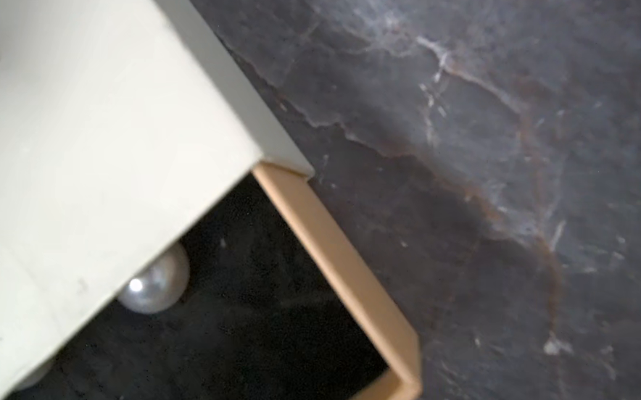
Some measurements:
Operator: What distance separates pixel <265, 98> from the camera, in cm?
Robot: About 10.5 centimeters
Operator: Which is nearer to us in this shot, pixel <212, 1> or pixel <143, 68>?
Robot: Pixel <143, 68>
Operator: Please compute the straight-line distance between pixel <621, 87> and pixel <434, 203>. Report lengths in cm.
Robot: About 3.7 centimeters
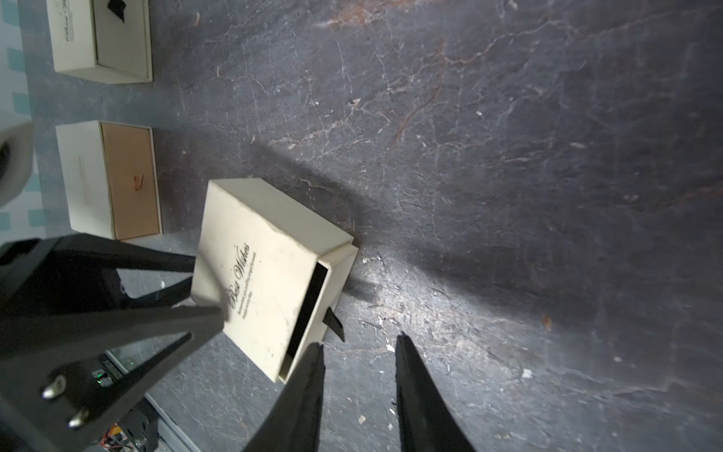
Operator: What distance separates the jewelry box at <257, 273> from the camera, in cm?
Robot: About 13.2 centimeters
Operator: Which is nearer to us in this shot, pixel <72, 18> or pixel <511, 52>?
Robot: Pixel <511, 52>
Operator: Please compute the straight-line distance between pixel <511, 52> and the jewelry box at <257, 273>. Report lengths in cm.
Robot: About 14.7 centimeters
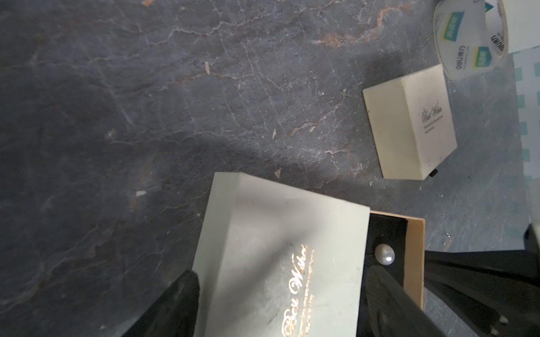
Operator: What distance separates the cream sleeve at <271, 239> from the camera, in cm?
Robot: About 10.6 centimeters
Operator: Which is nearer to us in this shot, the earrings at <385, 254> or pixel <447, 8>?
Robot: The earrings at <385, 254>
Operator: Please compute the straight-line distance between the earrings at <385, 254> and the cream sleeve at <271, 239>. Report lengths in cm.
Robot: About 10.6 centimeters
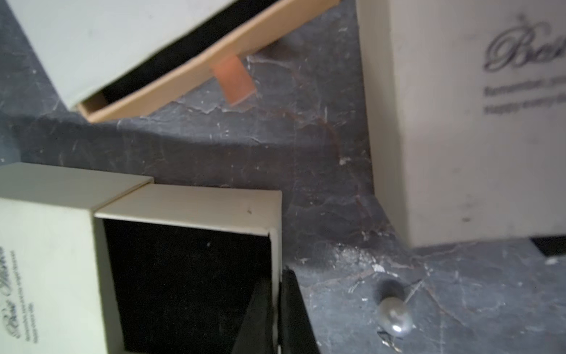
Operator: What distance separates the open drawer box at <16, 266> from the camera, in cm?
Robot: About 8.9 centimeters
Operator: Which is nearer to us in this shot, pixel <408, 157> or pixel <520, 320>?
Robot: Pixel <408, 157>
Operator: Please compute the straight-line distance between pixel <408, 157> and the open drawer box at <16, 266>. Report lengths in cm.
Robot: About 13.9 centimeters
